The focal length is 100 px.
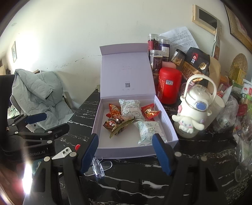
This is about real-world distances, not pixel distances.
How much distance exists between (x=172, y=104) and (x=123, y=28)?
1.648 feet

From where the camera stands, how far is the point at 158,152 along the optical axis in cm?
9.2

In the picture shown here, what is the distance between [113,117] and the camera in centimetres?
29.2

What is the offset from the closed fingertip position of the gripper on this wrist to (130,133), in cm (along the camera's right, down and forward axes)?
(1.8, 4.2, 17.5)

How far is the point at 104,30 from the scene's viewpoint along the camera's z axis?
440 mm

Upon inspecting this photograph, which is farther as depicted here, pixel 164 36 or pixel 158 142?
pixel 164 36

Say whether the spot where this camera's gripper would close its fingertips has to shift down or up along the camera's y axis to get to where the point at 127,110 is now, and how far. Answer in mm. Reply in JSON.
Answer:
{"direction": "up", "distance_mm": 32}

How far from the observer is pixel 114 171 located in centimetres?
21.0

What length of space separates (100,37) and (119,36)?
12.4cm

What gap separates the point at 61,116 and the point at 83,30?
721 mm

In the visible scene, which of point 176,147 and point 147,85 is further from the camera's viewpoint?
point 147,85

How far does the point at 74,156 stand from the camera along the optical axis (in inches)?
2.75

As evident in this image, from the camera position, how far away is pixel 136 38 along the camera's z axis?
44.8 cm

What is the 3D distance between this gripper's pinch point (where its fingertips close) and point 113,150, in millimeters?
108

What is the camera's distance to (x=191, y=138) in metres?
0.26

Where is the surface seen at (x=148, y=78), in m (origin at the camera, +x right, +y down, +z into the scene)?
(0.098, -0.128, 0.386)

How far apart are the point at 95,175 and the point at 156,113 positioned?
279 millimetres

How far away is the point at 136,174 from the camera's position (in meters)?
0.20

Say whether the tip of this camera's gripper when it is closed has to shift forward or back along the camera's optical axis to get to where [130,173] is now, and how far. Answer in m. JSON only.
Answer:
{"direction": "forward", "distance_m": 0.077}

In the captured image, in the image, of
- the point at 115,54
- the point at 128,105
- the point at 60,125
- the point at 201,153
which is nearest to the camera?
the point at 60,125

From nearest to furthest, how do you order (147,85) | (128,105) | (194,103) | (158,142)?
(158,142)
(194,103)
(128,105)
(147,85)

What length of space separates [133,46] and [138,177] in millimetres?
495

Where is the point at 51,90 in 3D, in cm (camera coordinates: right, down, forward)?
(-59.8, -15.2, 61.3)

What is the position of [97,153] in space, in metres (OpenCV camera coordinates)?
(-0.070, 0.115, 0.224)

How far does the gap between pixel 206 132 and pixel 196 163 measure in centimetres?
32.7

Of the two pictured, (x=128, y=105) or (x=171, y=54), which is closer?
(x=128, y=105)

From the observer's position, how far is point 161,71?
14.29 inches
